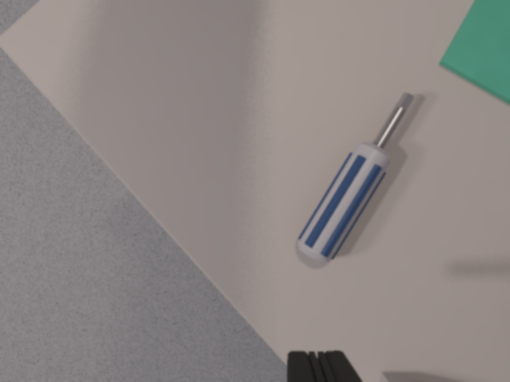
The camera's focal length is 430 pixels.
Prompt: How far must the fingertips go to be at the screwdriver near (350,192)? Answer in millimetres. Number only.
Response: 117

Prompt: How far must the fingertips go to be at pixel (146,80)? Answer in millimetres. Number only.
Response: 194

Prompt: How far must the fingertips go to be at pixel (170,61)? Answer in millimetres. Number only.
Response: 196

